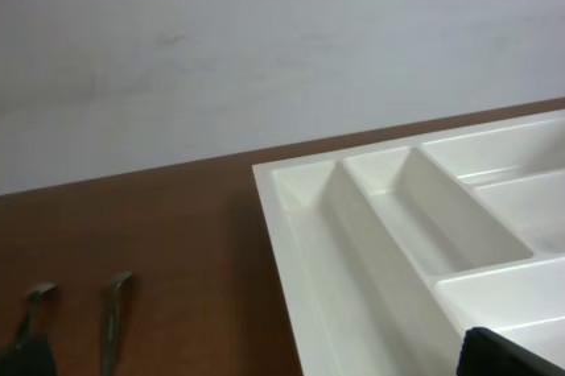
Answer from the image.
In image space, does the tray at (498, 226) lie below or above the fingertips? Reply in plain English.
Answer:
In the picture, the tray at (498, 226) is above the fingertips.
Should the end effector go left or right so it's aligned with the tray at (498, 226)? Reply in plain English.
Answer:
Right, no doubt.
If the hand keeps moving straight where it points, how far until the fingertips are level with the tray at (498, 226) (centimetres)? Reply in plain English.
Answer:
The tray at (498, 226): 20.7 centimeters.
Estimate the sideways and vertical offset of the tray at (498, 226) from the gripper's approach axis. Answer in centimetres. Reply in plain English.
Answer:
Go 17.8 centimeters right and 8.4 centimeters down.
